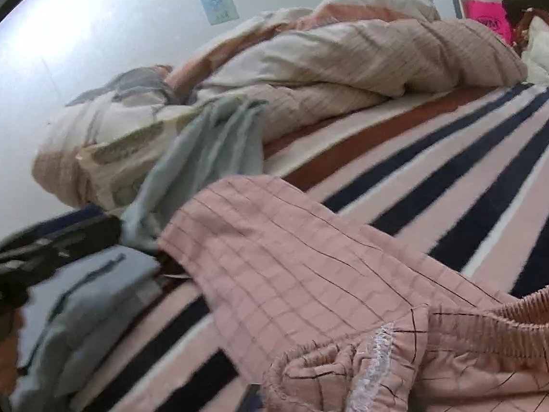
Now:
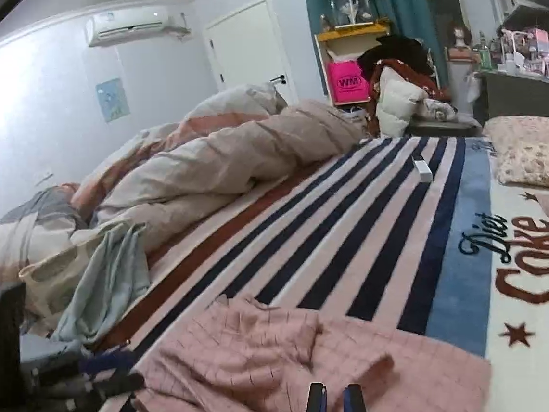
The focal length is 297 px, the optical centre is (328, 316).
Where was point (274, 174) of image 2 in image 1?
[432, 85]
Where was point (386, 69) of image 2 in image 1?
[536, 19]
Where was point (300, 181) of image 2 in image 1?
[466, 101]
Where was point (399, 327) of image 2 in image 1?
out of view
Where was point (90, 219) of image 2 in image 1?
[187, 98]
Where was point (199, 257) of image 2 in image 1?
[343, 155]
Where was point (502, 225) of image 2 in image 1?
out of view
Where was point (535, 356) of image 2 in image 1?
out of view
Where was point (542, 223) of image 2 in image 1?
out of view
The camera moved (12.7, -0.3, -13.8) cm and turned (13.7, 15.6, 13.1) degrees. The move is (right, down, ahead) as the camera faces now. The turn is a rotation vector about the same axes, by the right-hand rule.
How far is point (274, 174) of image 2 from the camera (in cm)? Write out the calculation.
Match in image 1: (432, 85)
Lens distortion: too large to triangulate
Depth ≈ 74.6 cm
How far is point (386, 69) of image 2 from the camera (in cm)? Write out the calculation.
Match in image 1: (536, 19)
Lens distortion: too large to triangulate
Depth ≈ 127.9 cm
